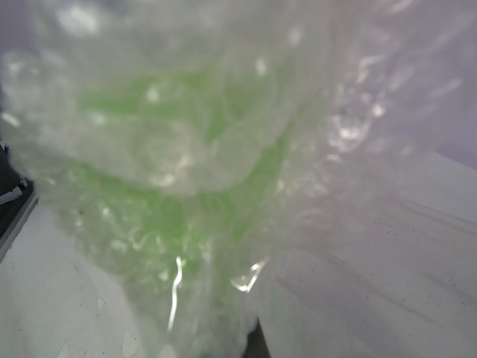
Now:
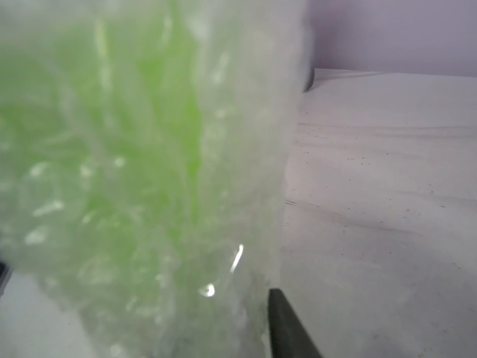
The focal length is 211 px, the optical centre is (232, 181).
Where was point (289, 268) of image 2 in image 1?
[311, 318]
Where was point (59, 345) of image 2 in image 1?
[68, 326]
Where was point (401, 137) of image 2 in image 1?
[427, 217]
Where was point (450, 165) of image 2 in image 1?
[472, 263]
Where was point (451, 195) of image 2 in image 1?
[472, 295]
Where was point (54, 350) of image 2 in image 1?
[61, 330]
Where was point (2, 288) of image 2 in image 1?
[10, 241]
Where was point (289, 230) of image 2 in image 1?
[313, 278]
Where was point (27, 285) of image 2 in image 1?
[37, 247]
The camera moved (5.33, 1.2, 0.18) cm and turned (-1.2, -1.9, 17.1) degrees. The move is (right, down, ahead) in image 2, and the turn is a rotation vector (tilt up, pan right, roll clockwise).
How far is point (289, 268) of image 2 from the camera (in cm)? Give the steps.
In image 1: (311, 318)
Lens distortion: small, but non-square pixels can throw off triangulation
Depth by eye ≈ 17.6 cm
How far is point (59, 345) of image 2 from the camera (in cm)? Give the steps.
In image 1: (68, 326)
Lens distortion: small, but non-square pixels can throw off triangulation
Depth by eye ≈ 17.4 cm
